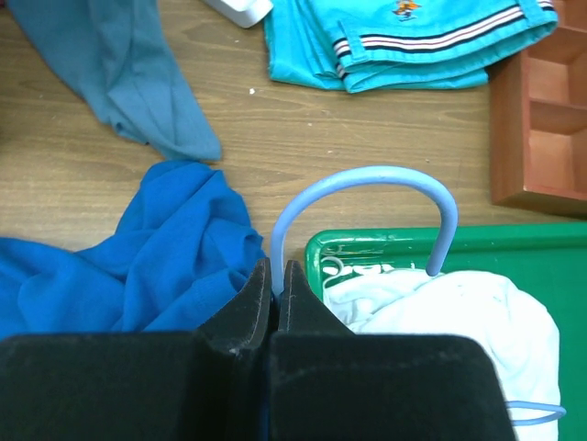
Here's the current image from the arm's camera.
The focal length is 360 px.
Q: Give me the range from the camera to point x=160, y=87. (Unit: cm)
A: 32.0 cm, roughly.
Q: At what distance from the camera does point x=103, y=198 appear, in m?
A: Close to 0.314 m.
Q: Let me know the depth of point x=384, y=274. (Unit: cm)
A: Somewhere near 31.6 cm.
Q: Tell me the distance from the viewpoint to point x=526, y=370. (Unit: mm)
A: The depth is 306 mm.
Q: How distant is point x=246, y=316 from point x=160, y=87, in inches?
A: The distance is about 11.5 in.
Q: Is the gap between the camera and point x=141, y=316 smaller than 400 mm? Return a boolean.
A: True
